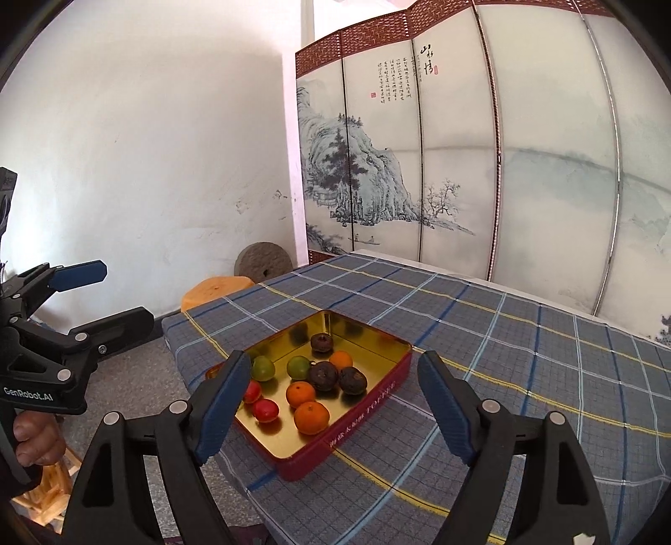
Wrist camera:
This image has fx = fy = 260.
[request] What width must the gripper clear to close on the dark wrinkled fruit at (352, 381) (centimetres)?
[reply] 3.7 cm.
[request] Of the plaid cloth at (392, 481) and the dark wrinkled fruit at (352, 381), which sits deeper in the scene?
[reply] The dark wrinkled fruit.
